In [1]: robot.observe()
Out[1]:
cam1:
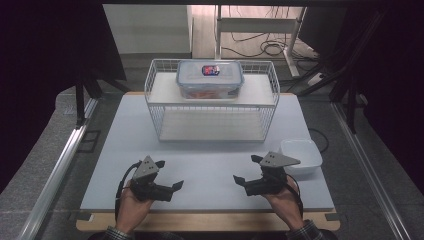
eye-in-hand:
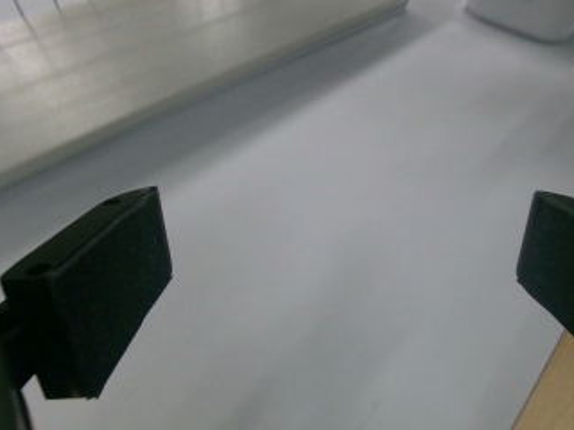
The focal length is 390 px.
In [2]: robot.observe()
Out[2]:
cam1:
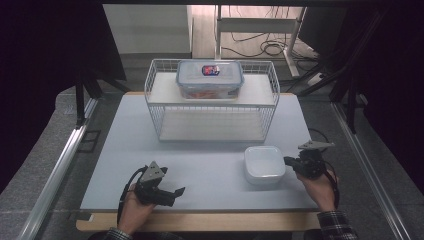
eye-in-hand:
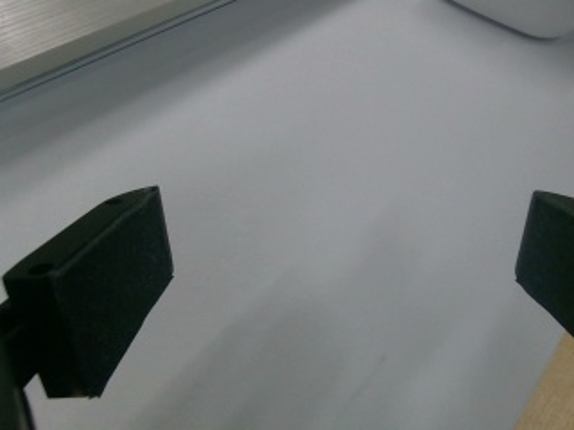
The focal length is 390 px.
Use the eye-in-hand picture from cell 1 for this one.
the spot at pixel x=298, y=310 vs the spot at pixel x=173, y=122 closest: spot at pixel x=298, y=310
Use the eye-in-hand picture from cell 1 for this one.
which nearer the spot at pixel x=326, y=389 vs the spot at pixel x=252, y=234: spot at pixel x=326, y=389
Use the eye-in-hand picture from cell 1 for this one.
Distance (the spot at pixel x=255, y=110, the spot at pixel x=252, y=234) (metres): 0.105
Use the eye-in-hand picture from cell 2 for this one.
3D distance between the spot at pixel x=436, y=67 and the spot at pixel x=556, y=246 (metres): 0.178
